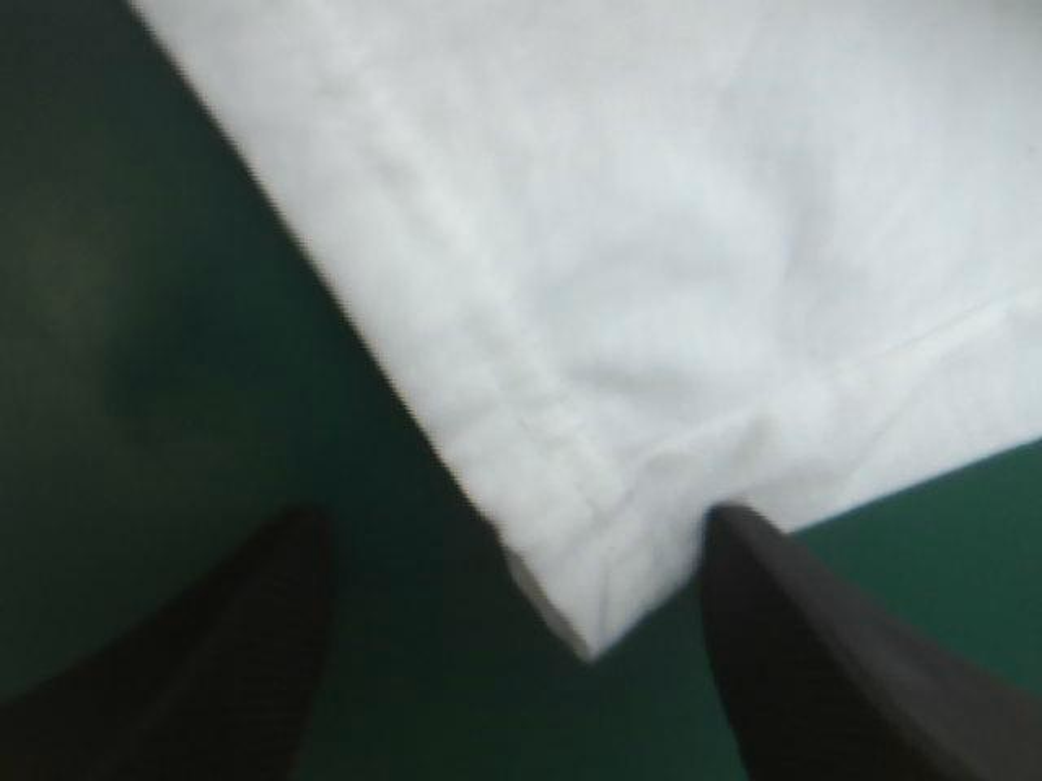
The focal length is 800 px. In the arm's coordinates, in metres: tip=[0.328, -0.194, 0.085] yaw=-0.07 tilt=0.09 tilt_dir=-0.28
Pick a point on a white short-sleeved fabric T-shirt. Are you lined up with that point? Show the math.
White short-sleeved fabric T-shirt: pixel (671, 259)
Where the gripper would land: (525, 561)
Offset right in the picture ≈ 0.021 m
Offset up in the picture ≈ 0.045 m
Picture right, in the arm's axes = (cos(yaw), sin(yaw)) = (cos(-0.07), sin(-0.07)) = (0.998, -0.070)
Picture up, in the arm's axes = (-sin(yaw), cos(yaw)) = (0.070, 0.998)
Move = offset right × picture right + offset up × picture up = 0.021 × (0.998, -0.070) + 0.045 × (0.070, 0.998) = (0.024, 0.043) m
New position = tip + move = (0.328, -0.194) + (0.024, 0.043) = (0.352, -0.151) m
Length of the move = √(0.024² + 0.043²) = 0.049 m
Lined up (within 0.02 m)? 0.049 ≥ 0.02, so no
